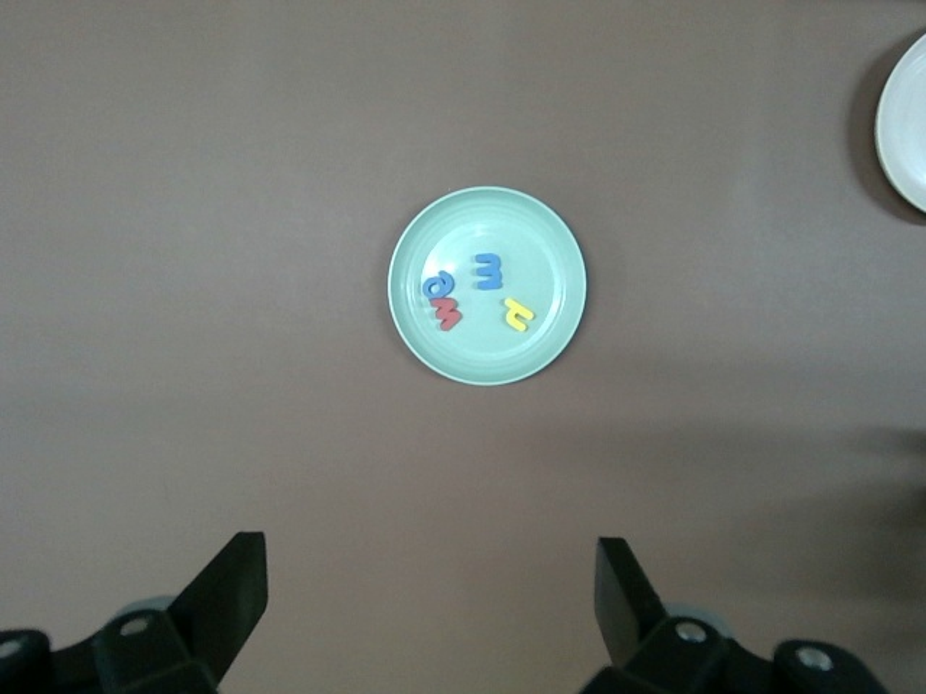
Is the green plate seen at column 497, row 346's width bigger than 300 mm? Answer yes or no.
No
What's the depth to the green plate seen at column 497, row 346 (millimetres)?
592 mm
